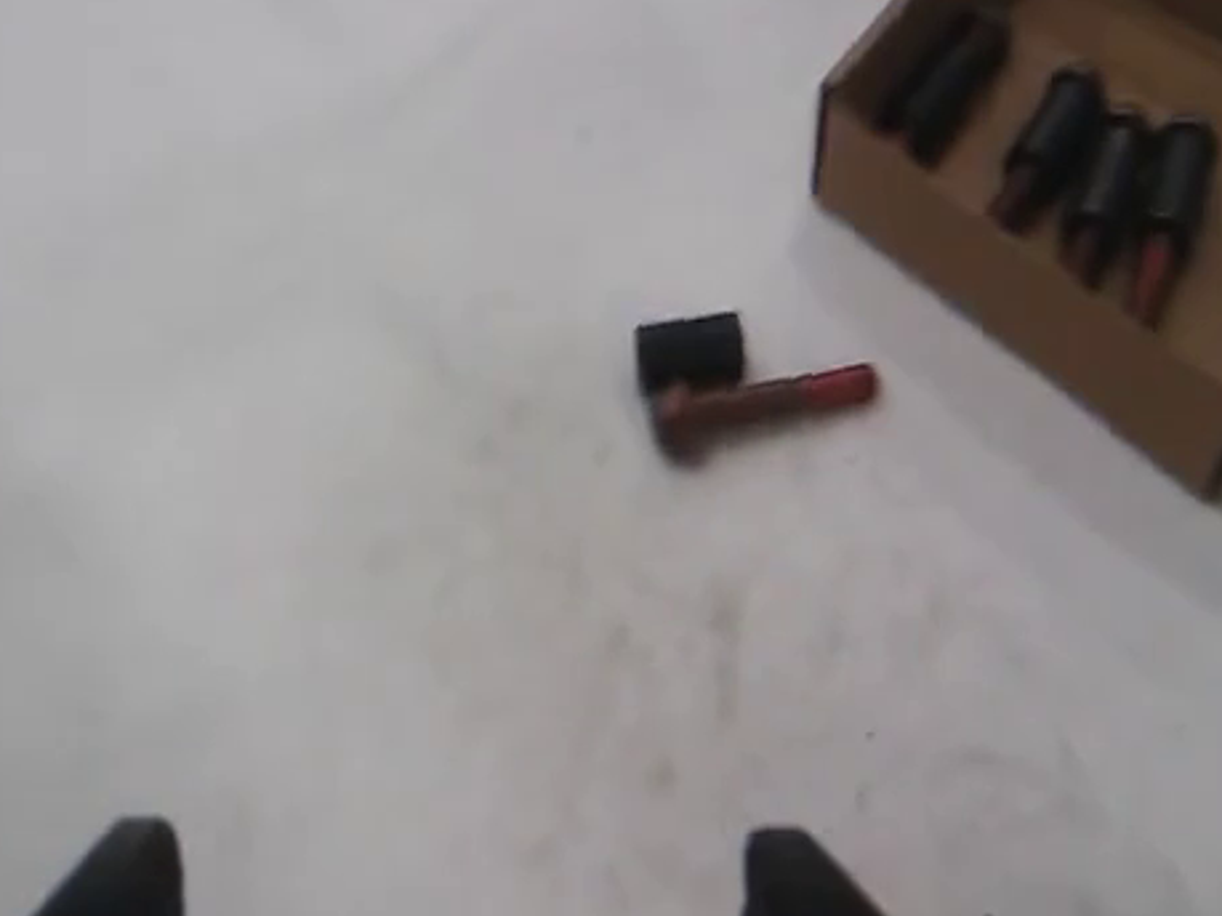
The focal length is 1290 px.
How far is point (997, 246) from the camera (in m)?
0.351
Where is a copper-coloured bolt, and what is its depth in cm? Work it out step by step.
Pixel: (688, 419)
Edge pixels: (654, 426), (868, 400)
Span in the image = sqrt((868 - 654)**2 + (426 - 400)**2) = 216 px
Actual span ~ 6.1 cm
Distance = focal length * actual span / span in the image = 1290 * 6.1 / 216 = 36.4 cm
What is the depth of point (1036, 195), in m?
0.378
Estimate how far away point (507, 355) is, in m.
0.385
